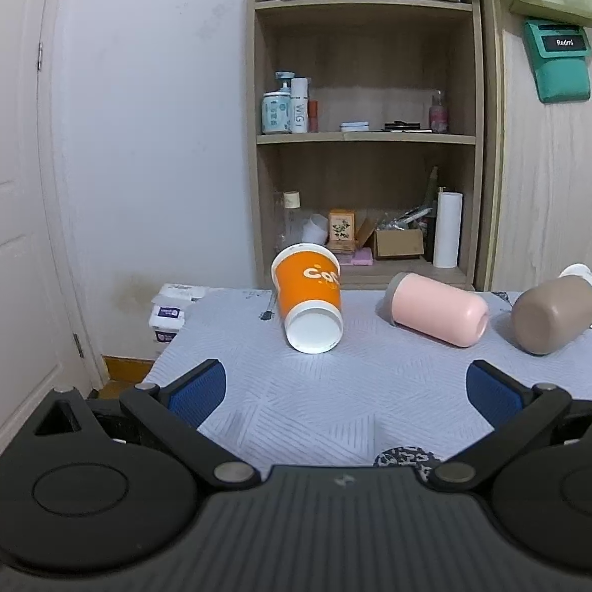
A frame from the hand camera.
Vertical direction of the orange paper cup at [305, 272] from the white patterned cloth at [388, 388] in the frame: up
Left/right direction to push the pink cup at [453, 315] to the orange paper cup at [305, 272]: left.
The displacement taking the white patterned cloth at [388, 388] to the pink cup at [453, 315], expressed in the camera's left/right, up/down and forward/back, is 3 inches to the right, 2 inches up and 2 inches forward.
